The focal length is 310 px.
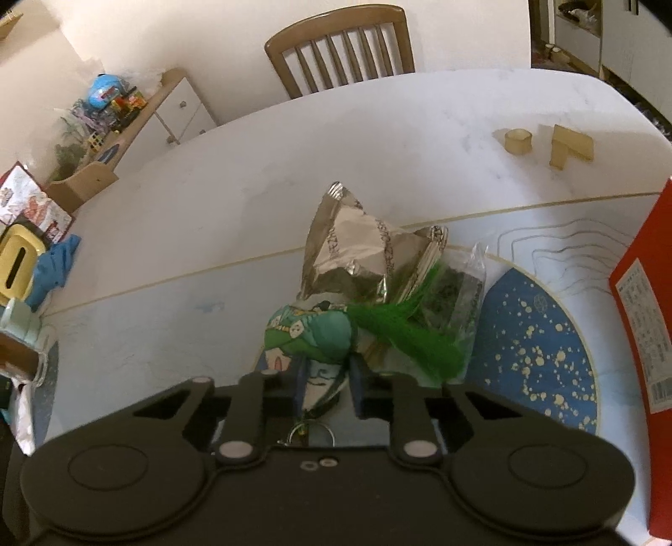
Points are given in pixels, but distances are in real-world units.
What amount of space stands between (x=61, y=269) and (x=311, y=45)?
94.0 centimetres

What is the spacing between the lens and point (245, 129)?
1.392 ft

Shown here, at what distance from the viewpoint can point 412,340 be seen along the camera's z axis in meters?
0.138

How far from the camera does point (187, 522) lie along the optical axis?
0.035m

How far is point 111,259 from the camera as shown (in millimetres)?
387

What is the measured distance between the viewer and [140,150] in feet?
2.134

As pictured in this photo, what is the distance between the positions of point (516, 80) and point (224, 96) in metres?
1.029

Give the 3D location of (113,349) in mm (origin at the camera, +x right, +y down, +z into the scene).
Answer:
(-251, 71, 293)

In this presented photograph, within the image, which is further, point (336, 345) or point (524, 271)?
point (524, 271)

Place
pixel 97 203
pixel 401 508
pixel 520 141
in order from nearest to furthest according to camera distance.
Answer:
pixel 401 508
pixel 520 141
pixel 97 203

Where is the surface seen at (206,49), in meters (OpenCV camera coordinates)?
(-0.433, -0.831, 0.793)

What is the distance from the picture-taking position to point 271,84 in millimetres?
951

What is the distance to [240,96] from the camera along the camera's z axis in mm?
983

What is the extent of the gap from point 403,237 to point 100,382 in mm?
351

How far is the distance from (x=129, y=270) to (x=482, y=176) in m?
0.423

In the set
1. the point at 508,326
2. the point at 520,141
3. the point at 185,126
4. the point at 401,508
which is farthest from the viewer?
the point at 185,126

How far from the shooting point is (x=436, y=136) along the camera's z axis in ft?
0.958

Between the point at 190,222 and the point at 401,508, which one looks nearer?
the point at 401,508

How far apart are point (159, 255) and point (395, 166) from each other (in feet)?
0.949

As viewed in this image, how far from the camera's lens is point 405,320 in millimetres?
150

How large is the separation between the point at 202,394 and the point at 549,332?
8.04 inches

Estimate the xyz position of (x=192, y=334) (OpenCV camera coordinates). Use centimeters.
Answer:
(-12.5, 4.2, 26.3)

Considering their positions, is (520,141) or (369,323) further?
(520,141)
